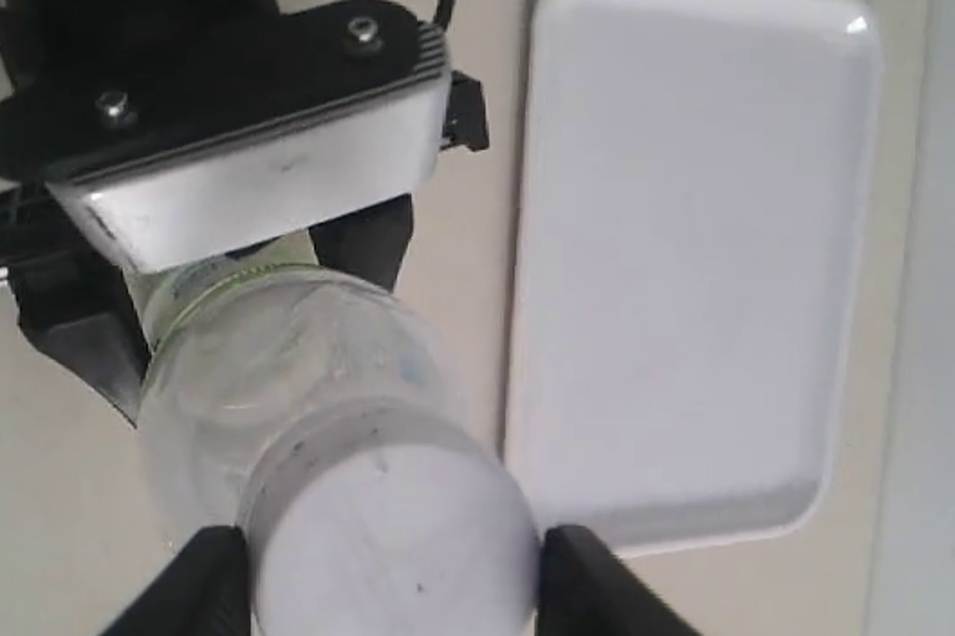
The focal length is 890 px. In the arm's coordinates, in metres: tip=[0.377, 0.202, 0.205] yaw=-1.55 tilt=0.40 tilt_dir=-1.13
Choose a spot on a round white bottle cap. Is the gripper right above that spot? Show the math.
Round white bottle cap: at (392, 580)
Spot straight below the gripper: (157, 318)
Offset right in the image ~ -0.008 m, after correcting for the viewing angle (in raw pixels, the point is right of the landing spot)
Offset up in the image ~ 0.011 m, after correcting for the viewing angle (in raw pixels, the point is below the landing spot)
Image right, in the arm's axes = (cos(yaw), sin(yaw)) = (cos(-1.55), sin(-1.55)) = (0.021, -1.000)
Image up, in the arm's axes = (-sin(yaw), cos(yaw)) = (1.000, 0.021)
Move = offset right * image right + offset up * image up = -0.008 * (0.021, -1.000) + 0.011 * (1.000, 0.021) = (0.011, 0.008) m
Goal = tip + move = (0.377, 0.202) + (0.011, 0.008) = (0.388, 0.210) m
Distance to move = sqrt(0.011**2 + 0.008**2) = 0.014 m
Lined up (within 0.02 m)? 0.014 < 0.02, so yes
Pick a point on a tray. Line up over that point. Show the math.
Tray: at (694, 219)
Spot straight below the gripper: (157, 318)
Offset right in the image ~ 0.246 m
Offset up in the image ~ 0.036 m
Image right, in the arm's axes = (cos(yaw), sin(yaw)) = (cos(-1.55), sin(-1.55)) = (0.021, -1.000)
Image up, in the arm's axes = (-sin(yaw), cos(yaw)) = (1.000, 0.021)
Move = offset right * image right + offset up * image up = 0.246 * (0.021, -1.000) + 0.036 * (1.000, 0.021) = (0.041, -0.245) m
Goal = tip + move = (0.377, 0.202) + (0.041, -0.245) = (0.418, -0.043) m
Distance to move = sqrt(0.041**2 + (-0.245)**2) = 0.248 m
Lined up before the move (within 0.02 m)? 0.248 >= 0.02, so no
